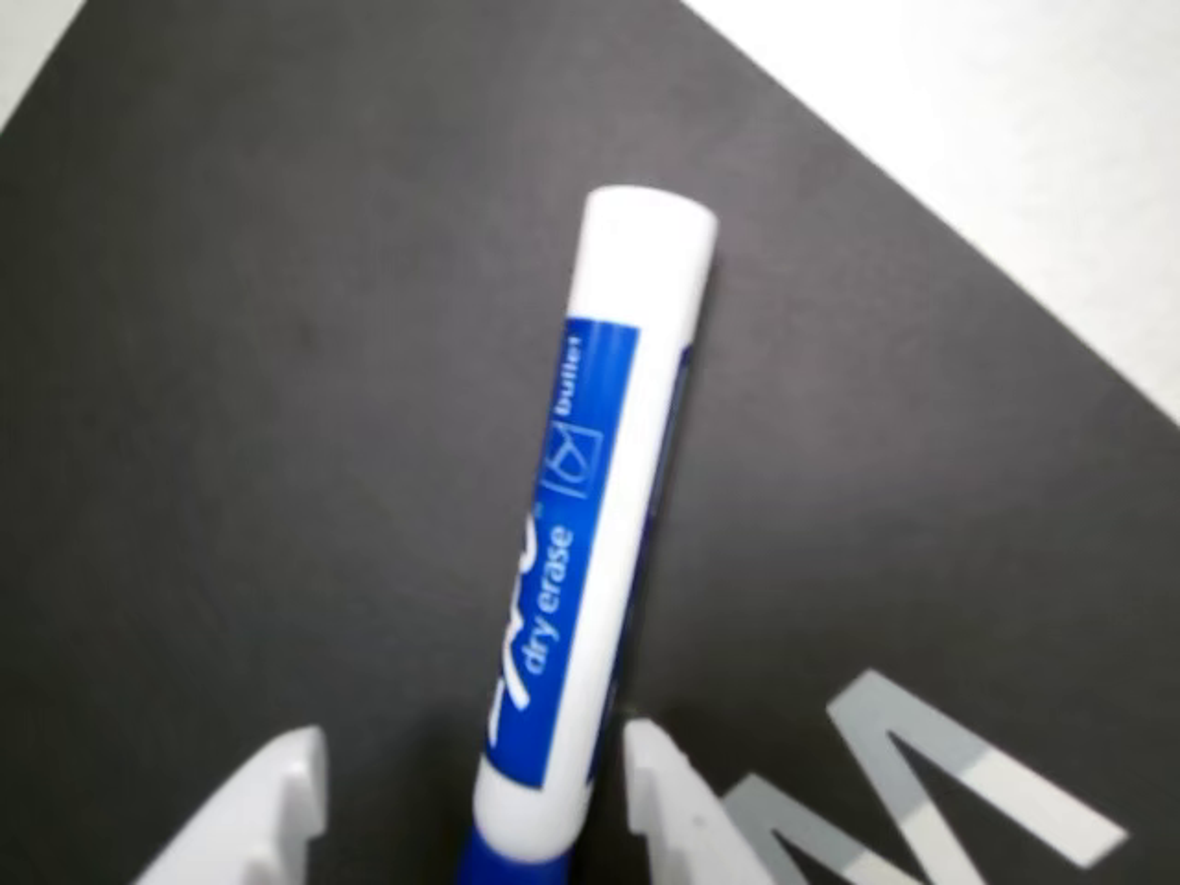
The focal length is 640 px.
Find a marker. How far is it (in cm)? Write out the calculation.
Position in the image: (601, 500)
Endpoints: (526, 531), (642, 553)
Apparent size = √((642 − 526)² + (553 − 531)²) = 118 px
True size ≈ 1.6 cm
Depth = focal length × true size ÷ apparent size = 640 × 1.6 ÷ 118 = 8.7 cm
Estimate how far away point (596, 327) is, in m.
0.080
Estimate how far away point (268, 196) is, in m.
0.104
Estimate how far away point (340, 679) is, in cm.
10.7
